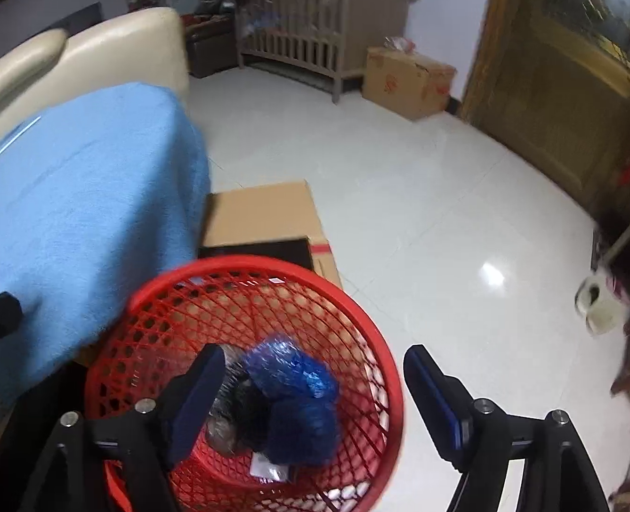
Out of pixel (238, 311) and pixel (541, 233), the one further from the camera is pixel (541, 233).
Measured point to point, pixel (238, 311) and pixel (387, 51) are 193.2 cm apart.
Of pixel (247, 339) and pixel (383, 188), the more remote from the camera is pixel (383, 188).
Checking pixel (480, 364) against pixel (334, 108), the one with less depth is pixel (480, 364).
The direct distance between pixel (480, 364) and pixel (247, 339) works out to 75.9 cm.
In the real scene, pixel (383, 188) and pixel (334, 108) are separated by 80.8 cm, point to point.
